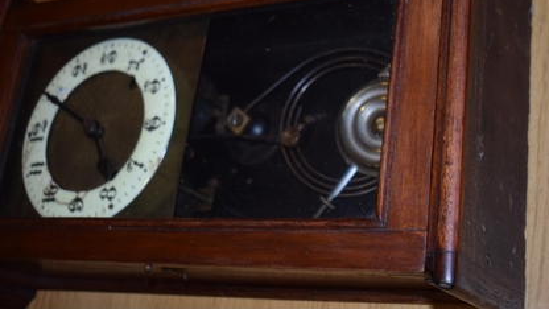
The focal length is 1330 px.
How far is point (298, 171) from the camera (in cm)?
104.6
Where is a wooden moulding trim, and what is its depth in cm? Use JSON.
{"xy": [453, 91], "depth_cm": 88.7}
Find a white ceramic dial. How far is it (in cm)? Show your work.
Position in the image: (143, 149)
Endpoints: (52, 215), (151, 46)
Size in pixels = √((151 − 52)² + (215 − 46)²) = 196 px
Actual size ≈ 15.5 cm
Depth = focal length × actual size ÷ size in pixels = 1330 × 15.5 ÷ 196 = 105.2 cm
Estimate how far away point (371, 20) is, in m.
0.992
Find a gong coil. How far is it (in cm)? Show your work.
Position in the image: (345, 122)
Endpoints: (327, 193), (347, 49)
Size in pixels = √((347 − 327)² + (193 − 49)²) = 145 px
Actual size ≈ 11.3 cm
Depth = focal length × actual size ÷ size in pixels = 1330 × 11.3 ÷ 145 = 103.6 cm
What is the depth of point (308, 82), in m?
1.063
